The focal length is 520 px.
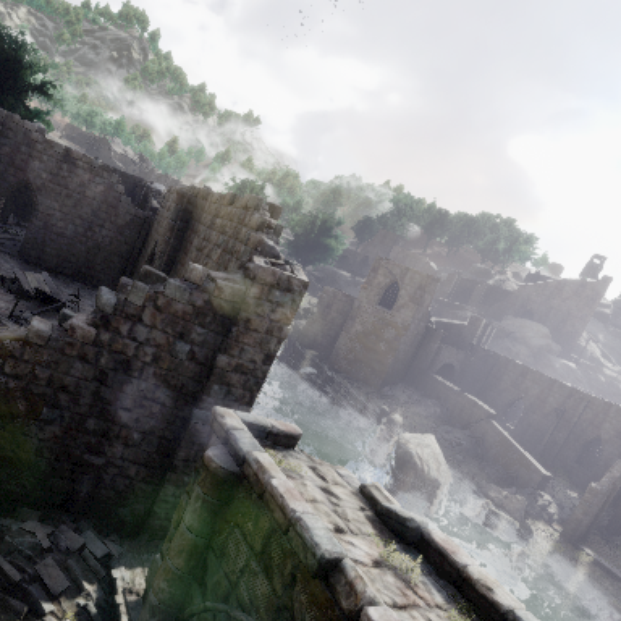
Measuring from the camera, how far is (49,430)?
10.8 metres

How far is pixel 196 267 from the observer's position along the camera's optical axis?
1118cm

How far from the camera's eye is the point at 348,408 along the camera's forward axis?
4412cm

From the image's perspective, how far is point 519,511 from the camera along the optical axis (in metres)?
34.5

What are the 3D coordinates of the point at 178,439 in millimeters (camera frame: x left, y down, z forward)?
(3234, 3146, 12064)

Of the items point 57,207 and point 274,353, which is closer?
point 274,353

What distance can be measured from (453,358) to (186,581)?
1941 inches

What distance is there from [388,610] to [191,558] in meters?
3.52

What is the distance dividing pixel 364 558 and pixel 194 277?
7.01m

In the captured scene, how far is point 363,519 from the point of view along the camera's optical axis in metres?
7.28

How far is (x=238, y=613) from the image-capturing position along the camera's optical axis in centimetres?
594

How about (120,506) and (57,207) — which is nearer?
(120,506)

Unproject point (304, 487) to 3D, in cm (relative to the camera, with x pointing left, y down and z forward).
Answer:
(11, 260, 745)

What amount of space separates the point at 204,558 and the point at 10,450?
20.2 ft

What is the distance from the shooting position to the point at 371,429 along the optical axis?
133ft

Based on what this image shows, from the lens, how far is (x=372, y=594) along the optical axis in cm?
484

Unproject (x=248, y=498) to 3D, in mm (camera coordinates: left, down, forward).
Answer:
(851, 2536, 6712)

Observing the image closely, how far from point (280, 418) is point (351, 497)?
97.7ft

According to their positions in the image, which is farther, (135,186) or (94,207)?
(135,186)

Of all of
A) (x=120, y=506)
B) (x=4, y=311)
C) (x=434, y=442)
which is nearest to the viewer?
(x=120, y=506)

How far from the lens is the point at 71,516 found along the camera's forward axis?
11001 mm

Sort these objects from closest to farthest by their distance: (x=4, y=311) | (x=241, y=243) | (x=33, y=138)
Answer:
(x=241, y=243), (x=4, y=311), (x=33, y=138)

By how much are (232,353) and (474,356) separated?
1865 inches
